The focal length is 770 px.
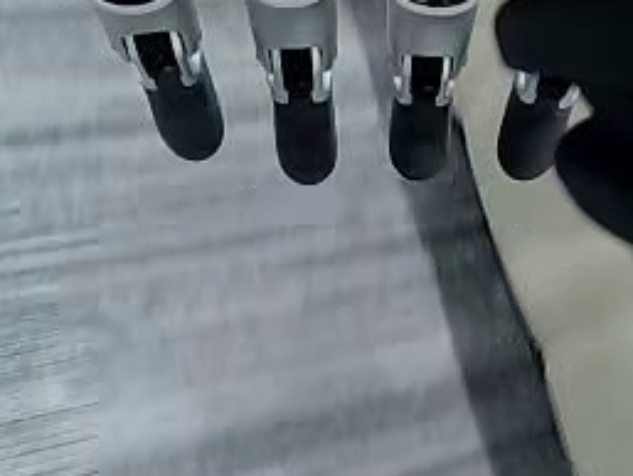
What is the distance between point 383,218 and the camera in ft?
2.138

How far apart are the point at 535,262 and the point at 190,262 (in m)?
0.270

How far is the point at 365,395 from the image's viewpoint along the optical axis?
0.611m

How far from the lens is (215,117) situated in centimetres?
18.9

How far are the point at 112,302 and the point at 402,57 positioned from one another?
46.5cm

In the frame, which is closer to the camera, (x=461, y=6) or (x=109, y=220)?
(x=461, y=6)

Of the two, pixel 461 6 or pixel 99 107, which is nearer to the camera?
pixel 461 6

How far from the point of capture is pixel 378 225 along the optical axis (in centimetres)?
64.9

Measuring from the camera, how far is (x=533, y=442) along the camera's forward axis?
2.042 feet

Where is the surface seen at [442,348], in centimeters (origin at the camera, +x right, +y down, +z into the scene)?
(10.5, 9.2, 63.0)

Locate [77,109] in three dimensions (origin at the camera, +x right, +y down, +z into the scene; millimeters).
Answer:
(-188, -98, 642)

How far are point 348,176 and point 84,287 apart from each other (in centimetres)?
23.0

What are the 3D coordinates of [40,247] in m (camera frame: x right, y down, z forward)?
(-0.211, 0.010, 0.608)

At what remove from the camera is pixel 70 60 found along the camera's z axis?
65.1 cm

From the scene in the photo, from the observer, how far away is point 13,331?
0.583 metres

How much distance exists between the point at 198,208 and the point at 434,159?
437mm

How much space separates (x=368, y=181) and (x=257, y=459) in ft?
0.814

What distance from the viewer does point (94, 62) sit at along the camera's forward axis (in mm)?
652

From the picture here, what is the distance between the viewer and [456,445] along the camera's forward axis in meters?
0.614

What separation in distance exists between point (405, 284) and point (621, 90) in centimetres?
58.0
